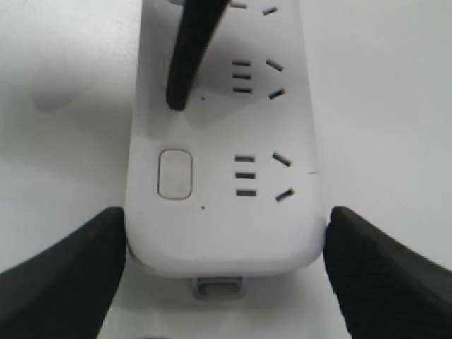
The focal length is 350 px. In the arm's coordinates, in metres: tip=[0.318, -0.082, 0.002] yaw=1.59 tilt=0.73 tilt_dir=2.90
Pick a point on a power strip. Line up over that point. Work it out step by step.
Power strip: pixel (219, 226)
Where the gripper would land: (229, 246)
Offset right in the image ≈ -0.005 m
Offset up in the image ≈ 0.005 m
Image right, in the arm's axes = (cos(yaw), sin(yaw)) = (cos(1.59), sin(1.59)) = (-0.019, 1.000)
Image up, in the arm's axes = (-sin(yaw), cos(yaw)) = (-1.000, -0.019)
Move = offset right × image right + offset up × image up = -0.005 × (-0.019, 1.000) + 0.005 × (-1.000, -0.019) = (-0.005, -0.005) m
Goal = tip + move = (0.318, -0.082) + (-0.005, -0.005) = (0.313, -0.087) m
Length of the move = √((-0.005)² + (-0.005)²) = 0.007 m
Lined up already (within 0.02 m)? 0.007 < 0.02, so yes
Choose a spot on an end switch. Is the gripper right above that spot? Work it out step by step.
End switch: pixel (174, 174)
Where the gripper would land: (229, 246)
Offset right in the image ≈ -0.021 m
Offset up in the image ≈ 0.022 m
Image right, in the arm's axes = (cos(yaw), sin(yaw)) = (cos(1.59), sin(1.59)) = (-0.019, 1.000)
Image up, in the arm's axes = (-sin(yaw), cos(yaw)) = (-1.000, -0.019)
Move = offset right × image right + offset up × image up = -0.021 × (-0.019, 1.000) + 0.022 × (-1.000, -0.019) = (-0.022, -0.021) m
Goal = tip + move = (0.318, -0.082) + (-0.022, -0.021) = (0.296, -0.103) m
Length of the move = √((-0.022)² + (-0.021)²) = 0.030 m
Lined up (within 0.02 m)? 0.030 ≥ 0.02, so no
